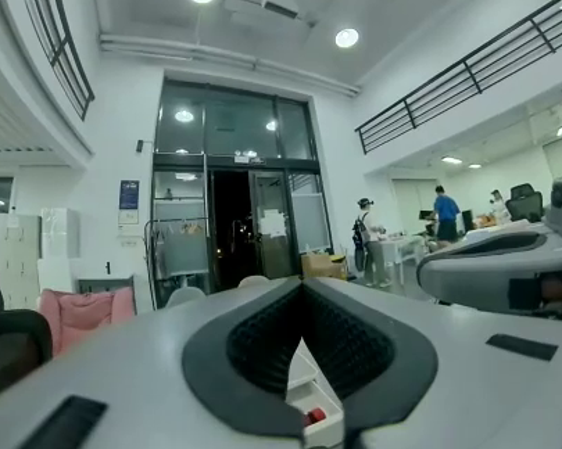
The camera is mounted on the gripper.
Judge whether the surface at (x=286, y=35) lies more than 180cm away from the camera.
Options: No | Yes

Yes

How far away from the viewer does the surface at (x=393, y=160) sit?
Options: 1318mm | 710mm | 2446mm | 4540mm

4540mm

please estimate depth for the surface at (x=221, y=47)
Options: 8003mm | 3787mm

3787mm

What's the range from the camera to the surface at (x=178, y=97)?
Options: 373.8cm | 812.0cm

373.8cm

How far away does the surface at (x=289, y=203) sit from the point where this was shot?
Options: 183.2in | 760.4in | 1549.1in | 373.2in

183.2in

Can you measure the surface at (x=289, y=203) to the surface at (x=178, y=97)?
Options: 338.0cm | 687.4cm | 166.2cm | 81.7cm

338.0cm

